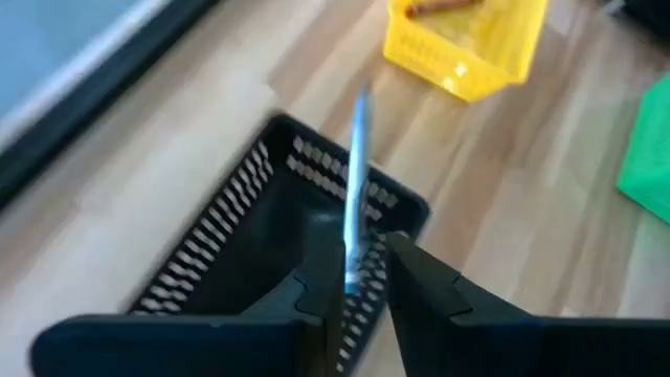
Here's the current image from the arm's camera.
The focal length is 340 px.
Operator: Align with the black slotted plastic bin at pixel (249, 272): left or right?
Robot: left
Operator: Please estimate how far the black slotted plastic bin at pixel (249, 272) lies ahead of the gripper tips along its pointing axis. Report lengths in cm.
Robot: roughly 9 cm
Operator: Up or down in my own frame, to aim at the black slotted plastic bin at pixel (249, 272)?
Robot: down
